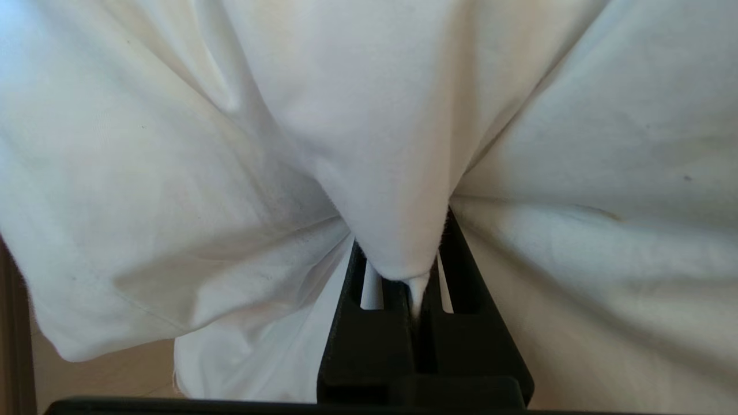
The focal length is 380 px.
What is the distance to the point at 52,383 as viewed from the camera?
0.662 meters

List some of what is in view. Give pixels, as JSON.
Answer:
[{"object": "duvet", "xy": [380, 132]}]
